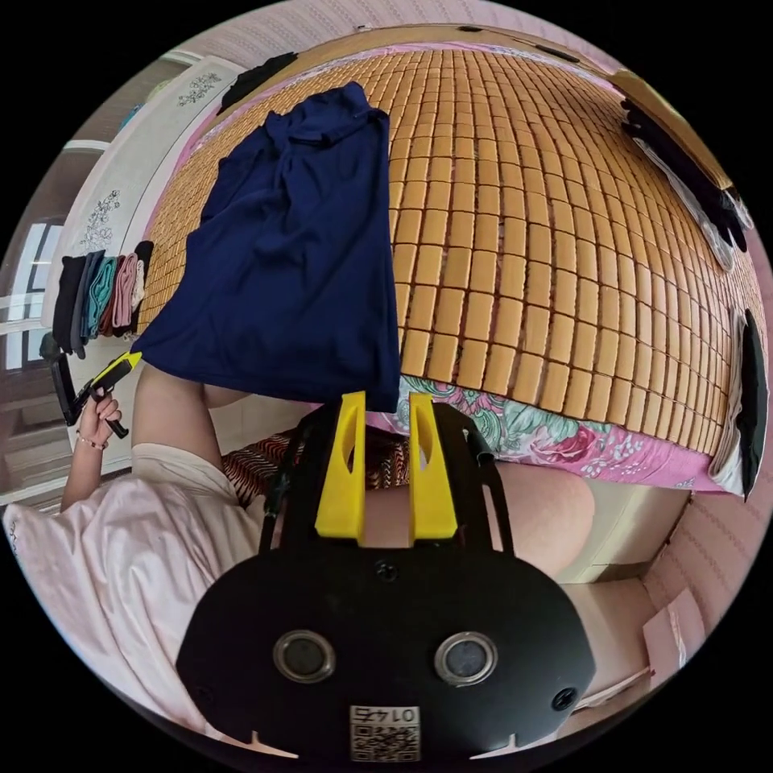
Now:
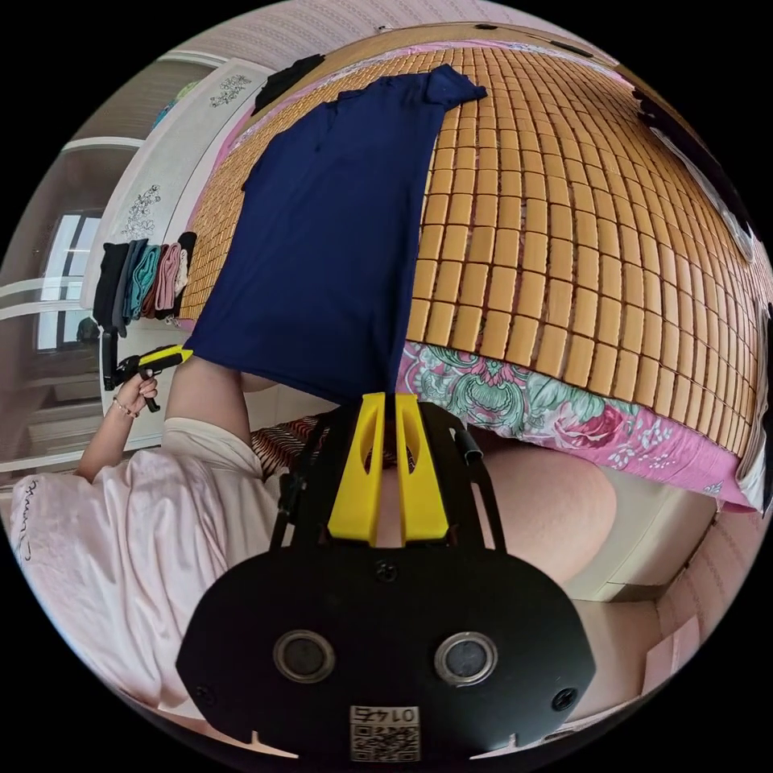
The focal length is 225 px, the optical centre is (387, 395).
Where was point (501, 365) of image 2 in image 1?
[478, 394]
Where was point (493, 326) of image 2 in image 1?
[470, 355]
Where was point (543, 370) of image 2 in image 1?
[519, 398]
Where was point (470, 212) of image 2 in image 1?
[445, 231]
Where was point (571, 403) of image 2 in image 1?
[546, 426]
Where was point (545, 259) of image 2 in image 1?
[523, 284]
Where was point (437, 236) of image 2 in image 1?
[410, 256]
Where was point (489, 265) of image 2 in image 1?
[466, 290]
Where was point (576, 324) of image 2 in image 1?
[553, 350]
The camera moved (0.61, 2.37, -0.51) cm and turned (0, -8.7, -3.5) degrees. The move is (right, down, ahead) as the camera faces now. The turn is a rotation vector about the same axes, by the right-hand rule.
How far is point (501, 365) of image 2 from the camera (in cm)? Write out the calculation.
In image 1: (478, 394)
Lens distortion: too large to triangulate
Estimated depth ≈ 14.0 cm
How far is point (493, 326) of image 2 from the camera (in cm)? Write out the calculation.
In image 1: (470, 355)
Lens distortion: too large to triangulate
Estimated depth ≈ 13.7 cm
